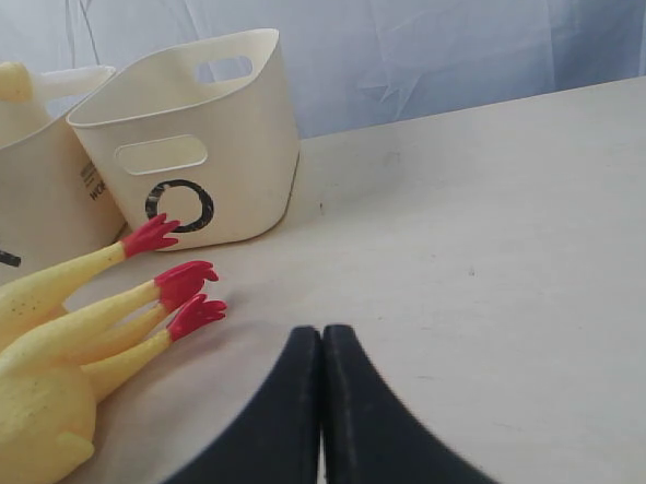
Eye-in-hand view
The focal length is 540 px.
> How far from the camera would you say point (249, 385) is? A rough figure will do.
roughly 14 inches
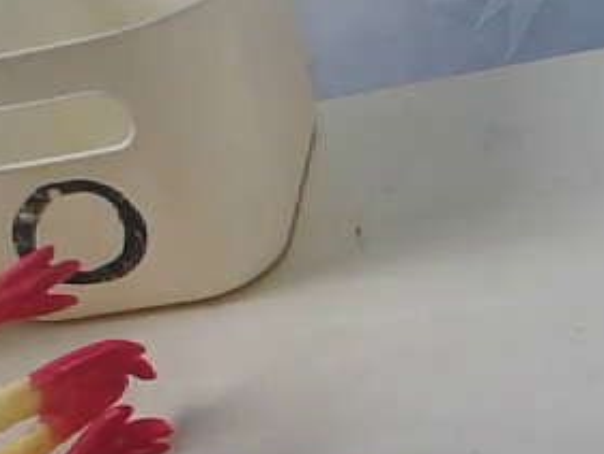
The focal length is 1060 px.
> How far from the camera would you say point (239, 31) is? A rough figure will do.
roughly 19 inches
